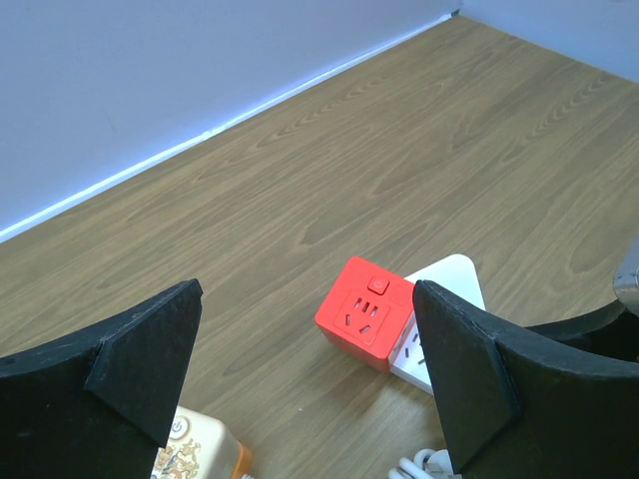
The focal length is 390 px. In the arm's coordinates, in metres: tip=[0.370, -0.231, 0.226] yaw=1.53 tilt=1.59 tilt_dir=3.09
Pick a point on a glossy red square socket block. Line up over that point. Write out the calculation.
Glossy red square socket block: pixel (364, 316)
Where the gripper would land: (334, 435)
Offset right in the image: about 0.027 m
Offset up in the image: about 0.054 m
Image right, in the arm's axes = (cos(yaw), sin(yaw)) = (cos(1.53), sin(1.53)) = (0.041, 0.999)
Image up, in the arm's axes = (-sin(yaw), cos(yaw)) = (-0.999, 0.041)
Move = offset right * image right + offset up * image up = 0.027 * (0.041, 0.999) + 0.054 * (-0.999, 0.041) = (-0.053, 0.029) m
New position = tip + move = (0.370, -0.231) + (-0.053, 0.029) = (0.317, -0.202) m
Length of the move = sqrt((-0.053)^2 + 0.029^2) = 0.060 m
Lined up before the move (within 0.02 m)? 0.060 >= 0.02, so no
